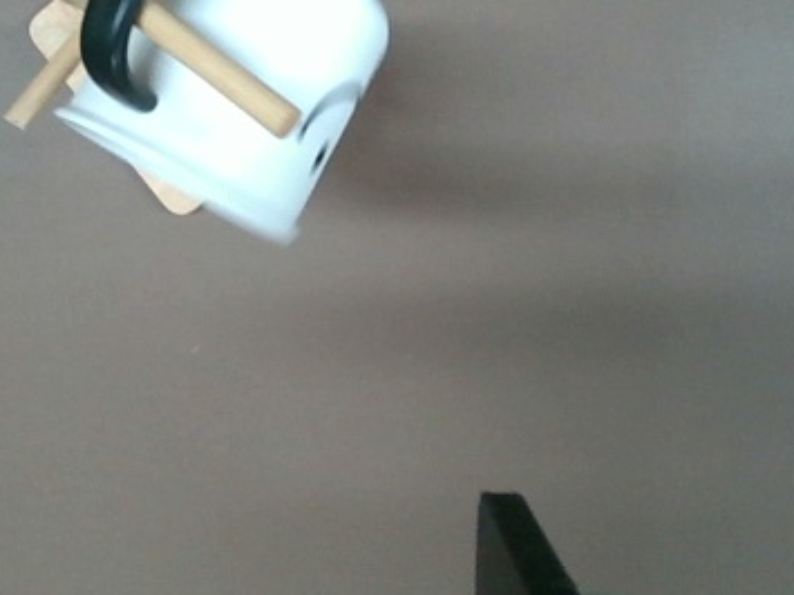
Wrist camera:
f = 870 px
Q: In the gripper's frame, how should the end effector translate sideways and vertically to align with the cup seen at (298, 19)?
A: 1.7cm right, 11.2cm up
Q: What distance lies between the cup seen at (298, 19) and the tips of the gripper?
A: Approximately 16.2cm
